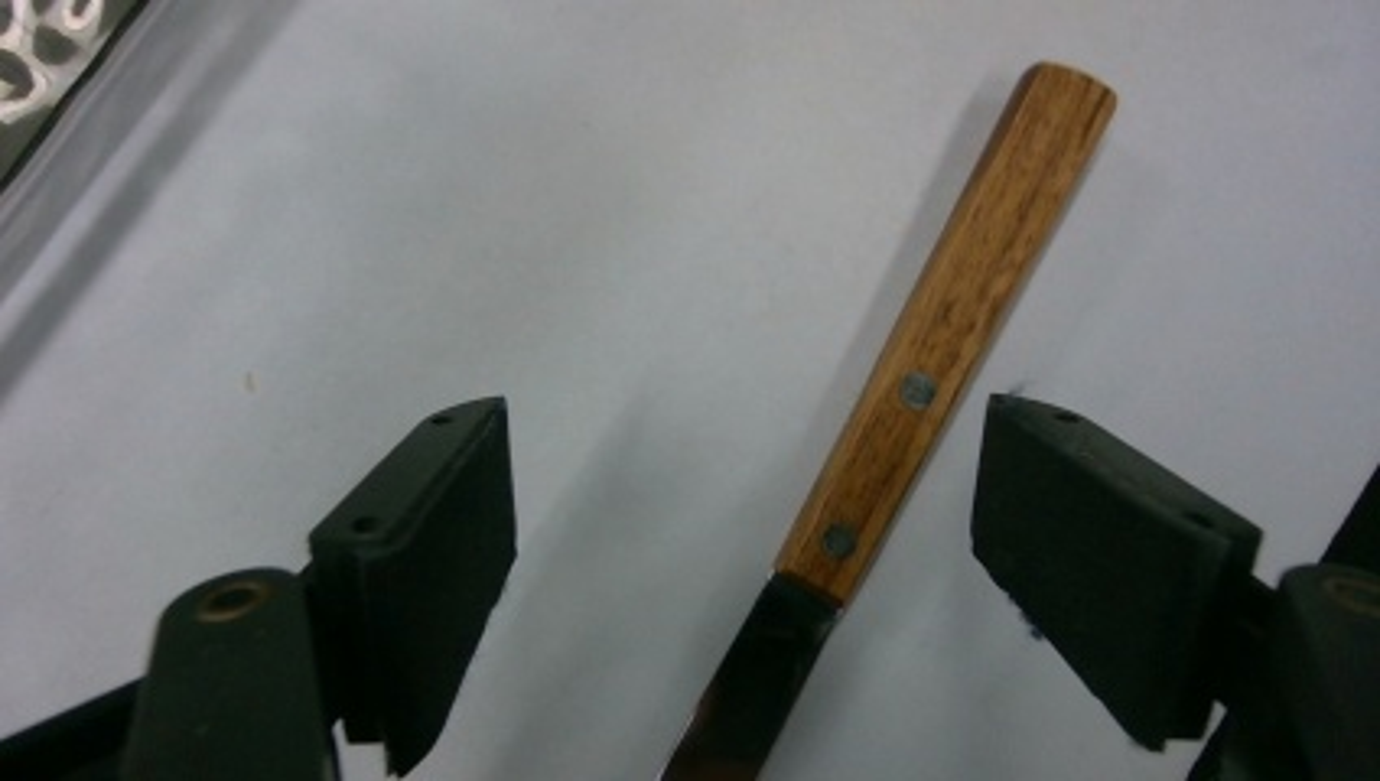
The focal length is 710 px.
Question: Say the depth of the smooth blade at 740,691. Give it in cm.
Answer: 11.3 centimeters

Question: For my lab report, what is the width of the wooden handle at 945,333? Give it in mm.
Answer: 14 millimeters

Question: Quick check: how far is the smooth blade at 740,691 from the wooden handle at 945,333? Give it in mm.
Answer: 67 millimeters

